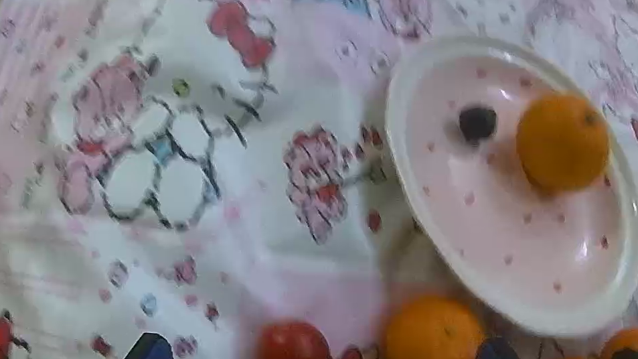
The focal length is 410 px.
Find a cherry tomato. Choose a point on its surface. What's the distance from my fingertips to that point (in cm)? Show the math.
Where the fingertips would meet: at (321, 336), depth: about 13.1 cm
Cherry tomato: at (292, 349), depth: about 15.6 cm
Ahead = object depth - fingertip depth = 15.6 - 13.1 = 2.5 cm
Right of the fingertips: about -1.1 cm
Down from the fingertips: about 1.2 cm
Distance = sqrt(ahead^2 + right^2 + down^2) = sqrt(2.5^2 + (-1.1)^2 + 1.2^2) = 3.0 cm
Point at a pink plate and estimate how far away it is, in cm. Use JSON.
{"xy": [555, 265], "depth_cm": 21.9}
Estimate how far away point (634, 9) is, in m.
0.328
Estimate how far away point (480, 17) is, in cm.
25.4
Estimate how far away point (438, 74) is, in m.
0.230
